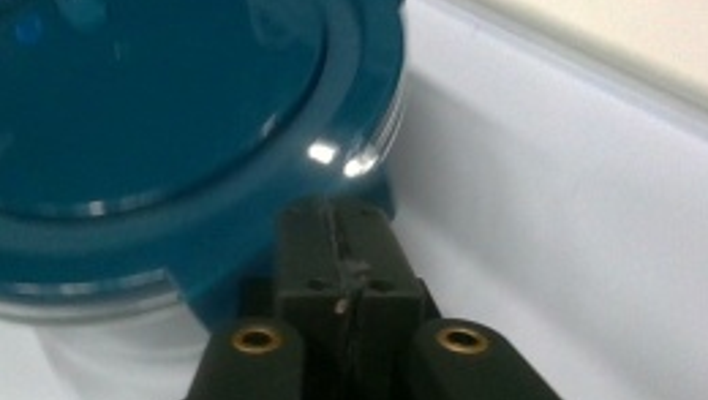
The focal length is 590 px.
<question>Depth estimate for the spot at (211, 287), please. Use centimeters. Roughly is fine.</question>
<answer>9 centimeters.</answer>
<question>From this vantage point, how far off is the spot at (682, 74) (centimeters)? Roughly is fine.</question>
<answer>21 centimeters.</answer>
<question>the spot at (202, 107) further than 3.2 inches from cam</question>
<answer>Yep.</answer>
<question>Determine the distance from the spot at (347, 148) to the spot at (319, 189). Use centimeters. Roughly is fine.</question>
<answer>1 centimeter.</answer>
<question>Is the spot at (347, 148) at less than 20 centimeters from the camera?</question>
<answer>Yep.</answer>
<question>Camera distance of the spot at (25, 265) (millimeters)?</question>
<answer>115 millimeters.</answer>
